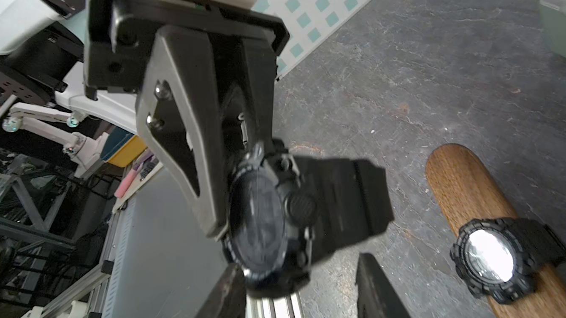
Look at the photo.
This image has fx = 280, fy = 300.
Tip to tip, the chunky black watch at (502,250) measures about 73 mm.
